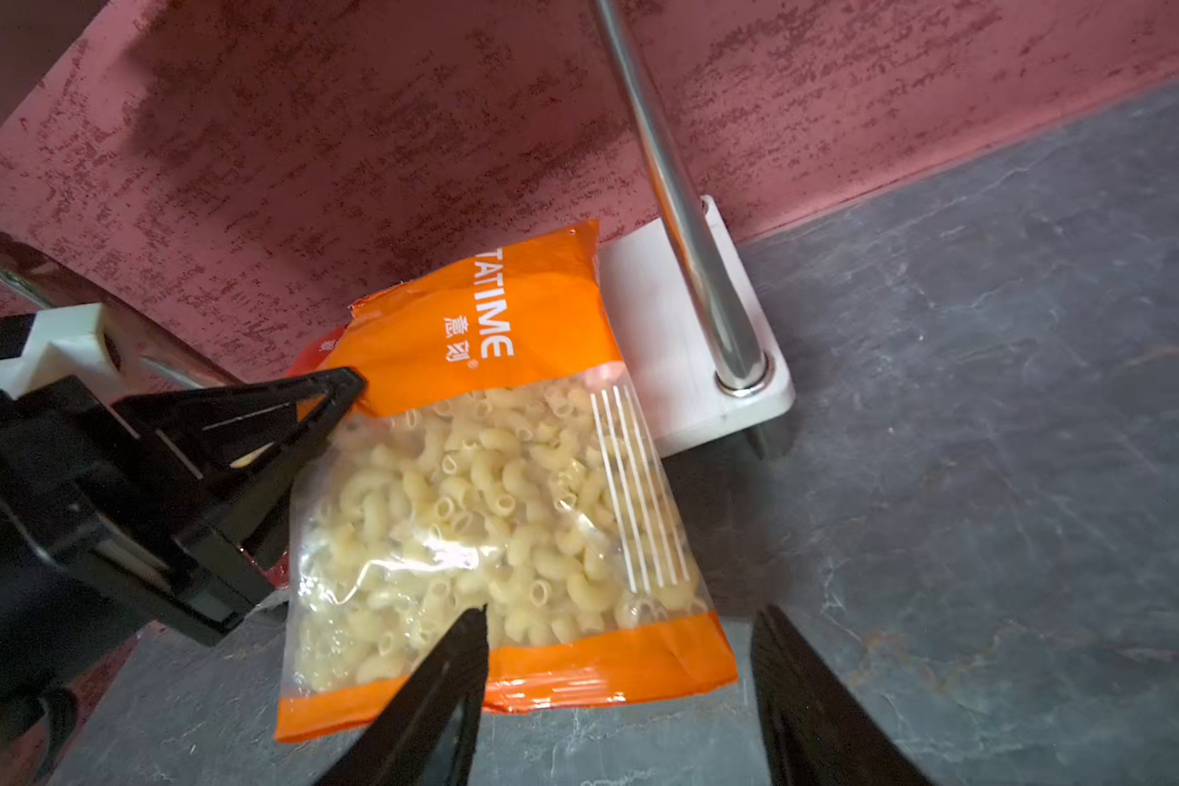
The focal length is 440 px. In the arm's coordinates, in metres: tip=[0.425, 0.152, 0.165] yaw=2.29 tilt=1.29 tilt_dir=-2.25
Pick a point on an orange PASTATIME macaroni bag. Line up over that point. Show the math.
Orange PASTATIME macaroni bag: at (486, 492)
Where the gripper would land: (787, 739)
Error right in the picture ≈ -0.069 m
Error up in the picture ≈ 0.066 m
Picture right, in the arm's axes = (cos(yaw), sin(yaw)) = (cos(2.29), sin(2.29)) = (-0.659, 0.752)
Picture up, in the arm's axes = (-sin(yaw), cos(yaw)) = (-0.752, -0.659)
Move = error right * picture right + error up * picture up = -0.069 * (-0.659, 0.752) + 0.066 * (-0.752, -0.659) = (-0.004, -0.095) m
Target = tip + move = (0.425, 0.152) + (-0.004, -0.095) = (0.421, 0.057) m
Distance to move = sqrt((-0.004)^2 + (-0.095)^2) = 0.095 m
Lined up to begin with (within 0.02 m)? 0.095 >= 0.02, so no
